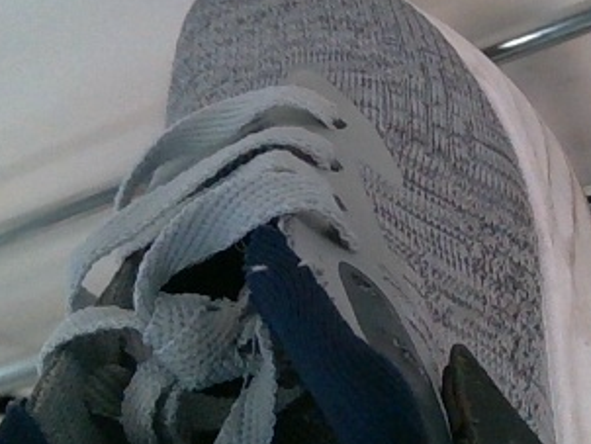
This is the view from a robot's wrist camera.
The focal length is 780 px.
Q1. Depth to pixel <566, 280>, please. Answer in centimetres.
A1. Close to 15.0 cm.

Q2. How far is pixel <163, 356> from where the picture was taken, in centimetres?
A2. Maybe 9.1 cm.

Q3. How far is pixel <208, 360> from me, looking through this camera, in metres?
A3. It's 0.091 m away.

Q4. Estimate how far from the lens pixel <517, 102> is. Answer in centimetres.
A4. Roughly 17.4 cm from the viewpoint.

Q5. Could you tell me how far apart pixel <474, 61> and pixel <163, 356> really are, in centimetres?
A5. roughly 10.9 cm

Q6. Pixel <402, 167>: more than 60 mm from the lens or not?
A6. yes

